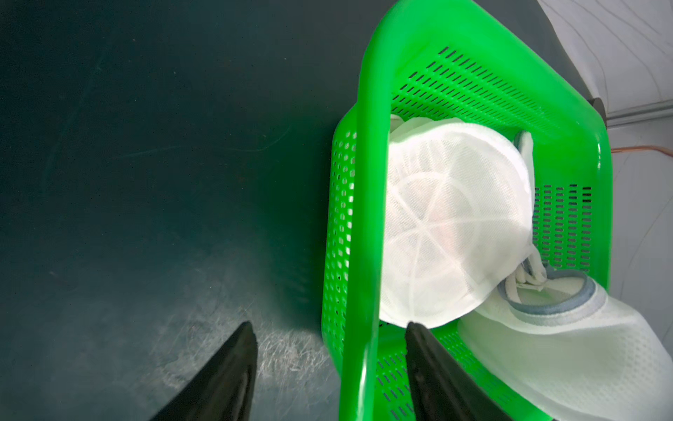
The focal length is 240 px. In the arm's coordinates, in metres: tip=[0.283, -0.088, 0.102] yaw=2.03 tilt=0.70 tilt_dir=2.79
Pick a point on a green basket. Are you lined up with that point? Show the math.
Green basket: pixel (445, 65)
Where the gripper would land if it went straight down: (267, 276)
Error right in the image ≈ 0.089 m
Error up in the image ≈ 0.130 m
Image right, in the arm's axes = (cos(yaw), sin(yaw)) = (cos(2.03), sin(2.03)) = (-0.443, 0.896)
Image up, in the arm's axes = (-sin(yaw), cos(yaw)) = (-0.896, -0.443)
Move = error right · image right + error up · image up = 0.089 · (-0.443, 0.896) + 0.130 · (-0.896, -0.443) = (-0.156, 0.022) m
New position = tip + move = (0.283, -0.088) + (-0.156, 0.022) = (0.127, -0.066) m
Length of the move = √((-0.156)² + 0.022²) = 0.158 m
Lined up (within 0.02 m)? 0.158 ≥ 0.02, so no
